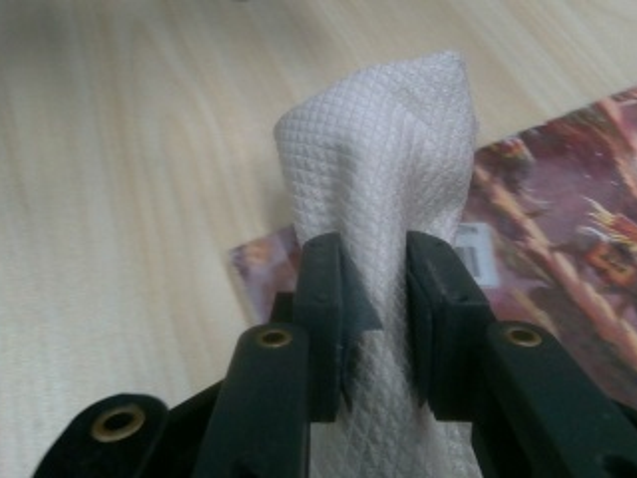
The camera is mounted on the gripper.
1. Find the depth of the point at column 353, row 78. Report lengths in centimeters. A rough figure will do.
9cm
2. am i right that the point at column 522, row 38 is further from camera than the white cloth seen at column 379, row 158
yes
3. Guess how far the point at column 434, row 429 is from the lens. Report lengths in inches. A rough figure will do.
3in
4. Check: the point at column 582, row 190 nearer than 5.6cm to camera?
no
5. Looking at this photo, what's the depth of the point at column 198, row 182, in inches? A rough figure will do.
5in
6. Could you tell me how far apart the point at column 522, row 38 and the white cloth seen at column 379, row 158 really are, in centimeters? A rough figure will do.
13cm
